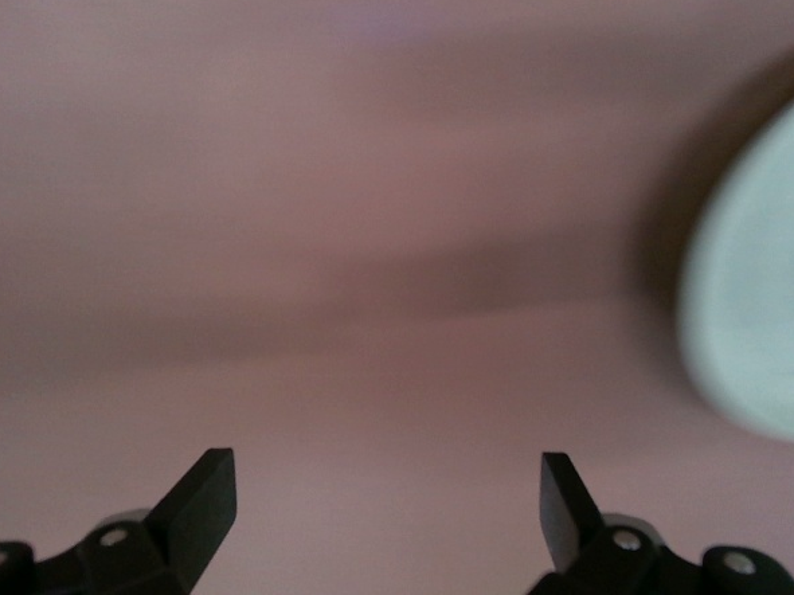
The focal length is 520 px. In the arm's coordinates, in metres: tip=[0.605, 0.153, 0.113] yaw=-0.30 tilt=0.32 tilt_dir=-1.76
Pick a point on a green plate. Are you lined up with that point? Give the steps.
Green plate: at (785, 286)
Spot straight below the gripper: (394, 301)
Gap right in the image: about 0.202 m
Gap up in the image: about 0.003 m
Image right, in the arm's axes = (cos(yaw), sin(yaw)) = (cos(-0.30), sin(-0.30)) = (0.955, -0.296)
Image up, in the arm's axes = (-sin(yaw), cos(yaw)) = (0.296, 0.955)
Move = gap right * image right + gap up * image up = 0.202 * (0.955, -0.296) + 0.003 * (0.296, 0.955) = (0.194, -0.057) m
New position = tip + move = (0.605, 0.153) + (0.194, -0.057) = (0.799, 0.096) m
Distance to move = sqrt(0.194^2 + (-0.057)^2) = 0.202 m
Lined up (within 0.02 m)? 0.202 >= 0.02, so no
